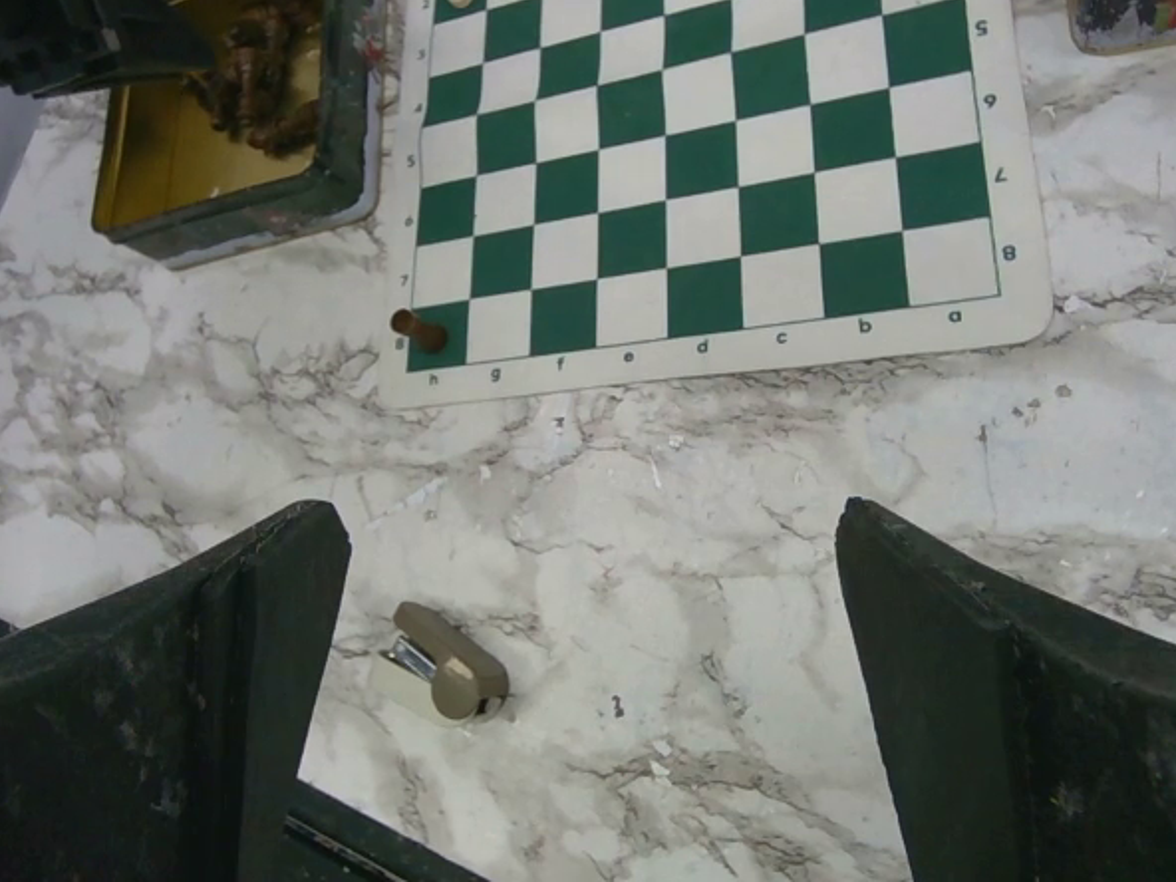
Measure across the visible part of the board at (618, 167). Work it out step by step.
Actual size ≈ 34.2 cm
Opposite edges: (390, 167), (1031, 167)
Size in pixels = 1031 - 390 = 641 px
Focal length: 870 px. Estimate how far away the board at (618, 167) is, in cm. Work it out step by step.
Depth = focal length × actual size / size in pixels = 870 × 34.2 / 641 = 46.4 cm
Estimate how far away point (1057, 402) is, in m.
0.347
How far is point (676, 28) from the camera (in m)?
0.458
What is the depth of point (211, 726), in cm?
10.2
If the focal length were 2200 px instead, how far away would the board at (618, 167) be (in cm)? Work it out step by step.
Depth = focal length × actual size / size in pixels = 2200 × 34.2 / 641 = 117.4 cm
